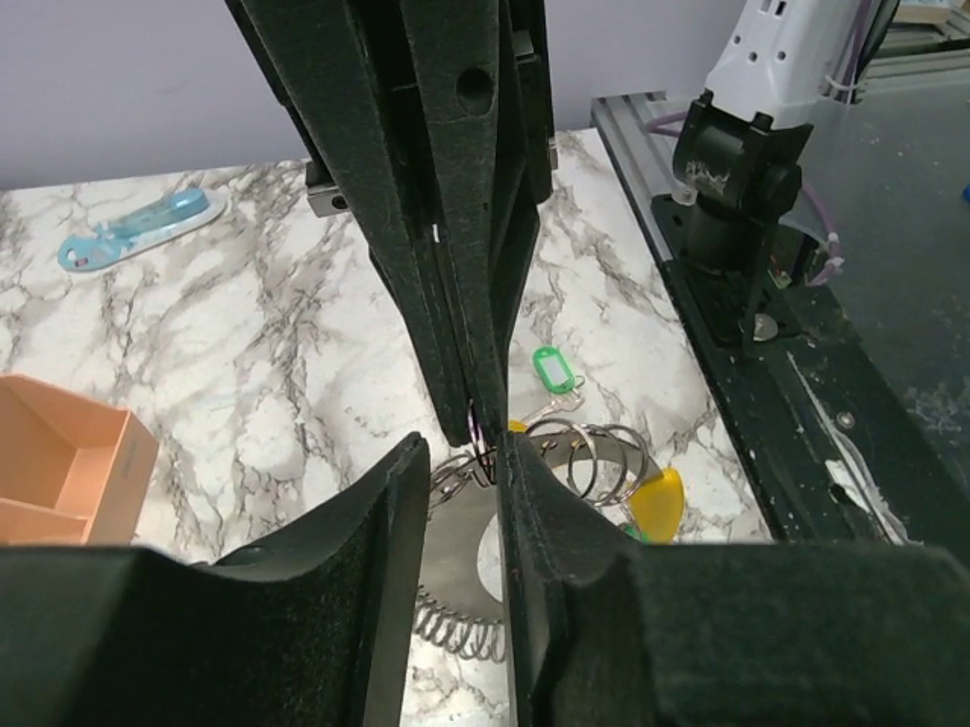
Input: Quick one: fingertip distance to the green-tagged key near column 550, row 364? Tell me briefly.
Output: Approximately 32.5 cm.
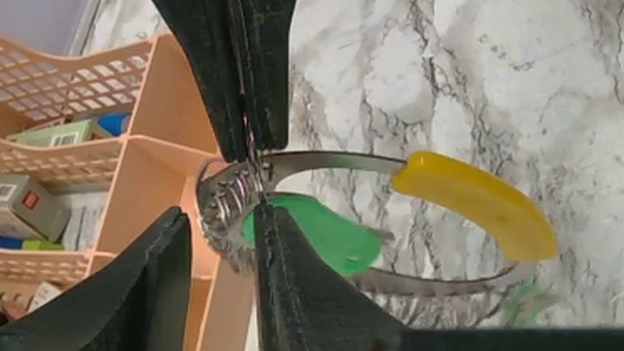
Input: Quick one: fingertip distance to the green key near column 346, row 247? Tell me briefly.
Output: Approximately 4.1 cm.
